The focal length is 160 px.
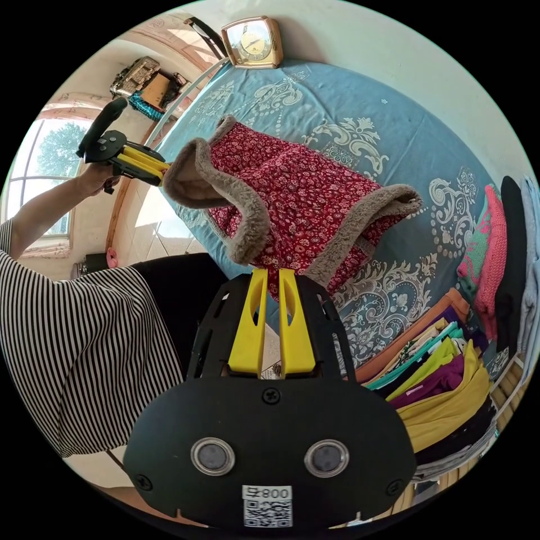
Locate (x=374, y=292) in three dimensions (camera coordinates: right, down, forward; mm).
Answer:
(267, 49, 358)

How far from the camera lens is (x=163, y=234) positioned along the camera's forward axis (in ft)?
5.12

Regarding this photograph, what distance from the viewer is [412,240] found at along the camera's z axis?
0.31 m

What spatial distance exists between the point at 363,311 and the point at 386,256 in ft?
0.51

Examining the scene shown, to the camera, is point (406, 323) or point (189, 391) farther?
point (406, 323)

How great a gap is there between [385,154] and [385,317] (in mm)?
458

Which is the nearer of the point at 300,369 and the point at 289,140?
the point at 300,369

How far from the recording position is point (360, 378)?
0.35 metres

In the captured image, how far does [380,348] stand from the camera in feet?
1.18

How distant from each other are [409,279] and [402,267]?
0.04 m

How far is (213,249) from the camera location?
1.694 feet

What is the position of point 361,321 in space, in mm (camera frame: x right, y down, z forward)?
(243, 128, 376)

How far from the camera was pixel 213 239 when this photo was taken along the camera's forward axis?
1.692 feet

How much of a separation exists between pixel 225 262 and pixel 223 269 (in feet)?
0.09

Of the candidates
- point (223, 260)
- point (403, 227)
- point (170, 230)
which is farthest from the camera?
point (170, 230)

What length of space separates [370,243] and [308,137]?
37.7 cm

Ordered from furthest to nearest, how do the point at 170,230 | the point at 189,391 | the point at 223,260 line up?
the point at 170,230, the point at 223,260, the point at 189,391

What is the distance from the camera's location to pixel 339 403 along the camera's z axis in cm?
4.1

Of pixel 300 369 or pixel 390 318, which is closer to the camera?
pixel 300 369

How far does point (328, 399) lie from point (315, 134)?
587 millimetres

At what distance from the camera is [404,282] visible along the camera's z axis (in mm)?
327

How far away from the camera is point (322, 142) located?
36.3 centimetres

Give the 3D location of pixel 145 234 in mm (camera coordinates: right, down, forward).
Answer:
(-1768, -547, 1747)
